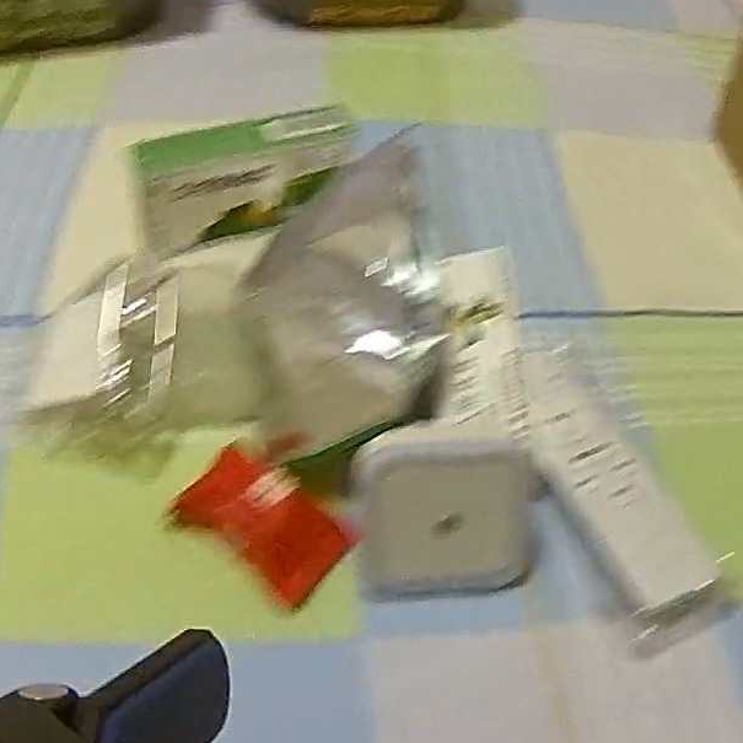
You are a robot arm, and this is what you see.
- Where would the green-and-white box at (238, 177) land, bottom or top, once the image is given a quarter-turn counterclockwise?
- bottom
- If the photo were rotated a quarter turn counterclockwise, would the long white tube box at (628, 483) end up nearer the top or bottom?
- top
